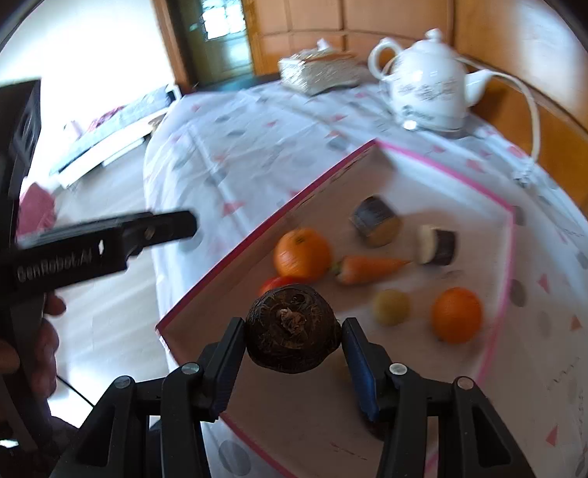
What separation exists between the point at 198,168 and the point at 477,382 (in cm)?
37.8

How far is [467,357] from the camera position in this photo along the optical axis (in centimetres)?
12.0

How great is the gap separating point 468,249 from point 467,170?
12.8 cm

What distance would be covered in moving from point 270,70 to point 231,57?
287.9cm

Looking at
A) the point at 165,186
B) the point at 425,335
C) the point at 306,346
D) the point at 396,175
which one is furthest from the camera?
the point at 165,186

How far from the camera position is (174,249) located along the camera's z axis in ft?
0.736

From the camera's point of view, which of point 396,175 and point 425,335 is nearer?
point 425,335

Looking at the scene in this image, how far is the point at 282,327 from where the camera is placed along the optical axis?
0.333ft

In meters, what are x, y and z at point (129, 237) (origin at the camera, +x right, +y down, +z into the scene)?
(-0.072, -0.002, 0.087)

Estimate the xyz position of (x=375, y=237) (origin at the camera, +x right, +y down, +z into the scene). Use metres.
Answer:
(0.063, -0.002, 0.178)

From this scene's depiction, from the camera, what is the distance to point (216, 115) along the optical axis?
46.7cm

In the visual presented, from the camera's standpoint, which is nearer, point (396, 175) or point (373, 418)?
point (373, 418)

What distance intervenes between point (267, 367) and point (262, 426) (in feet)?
0.183

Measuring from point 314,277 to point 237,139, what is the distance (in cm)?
29.4

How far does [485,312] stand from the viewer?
5.49 inches

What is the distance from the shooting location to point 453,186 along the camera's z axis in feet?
0.715

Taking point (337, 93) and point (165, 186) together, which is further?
point (337, 93)

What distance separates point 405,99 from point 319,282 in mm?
347

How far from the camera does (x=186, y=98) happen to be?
0.499 meters

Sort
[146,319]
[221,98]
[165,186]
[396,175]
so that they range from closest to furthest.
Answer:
[396,175]
[165,186]
[221,98]
[146,319]

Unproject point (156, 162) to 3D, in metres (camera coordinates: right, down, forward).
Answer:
(-0.256, -0.149, 0.378)

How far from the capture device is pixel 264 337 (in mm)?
101

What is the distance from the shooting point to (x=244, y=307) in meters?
0.169
